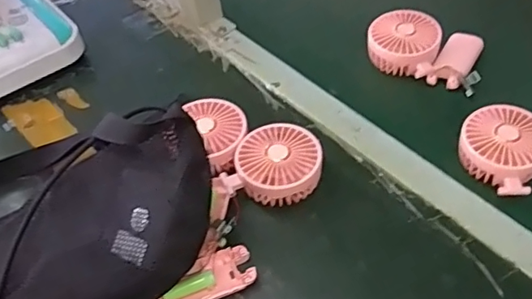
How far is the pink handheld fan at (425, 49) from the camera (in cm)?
65.5
